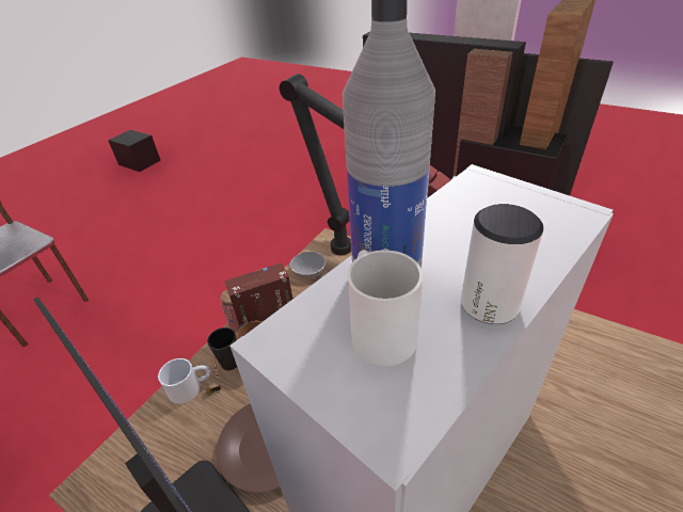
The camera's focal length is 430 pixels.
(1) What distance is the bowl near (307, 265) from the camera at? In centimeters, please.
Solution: 143.3 cm
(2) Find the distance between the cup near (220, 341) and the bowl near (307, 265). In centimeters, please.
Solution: 41.2 cm
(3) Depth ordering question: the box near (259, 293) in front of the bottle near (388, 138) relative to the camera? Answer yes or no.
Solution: no
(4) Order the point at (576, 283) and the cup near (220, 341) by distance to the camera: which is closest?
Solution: the point at (576, 283)
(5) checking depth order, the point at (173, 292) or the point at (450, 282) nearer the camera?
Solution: the point at (450, 282)
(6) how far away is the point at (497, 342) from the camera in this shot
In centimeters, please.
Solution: 46.4 cm
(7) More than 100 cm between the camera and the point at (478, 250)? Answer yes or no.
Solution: no
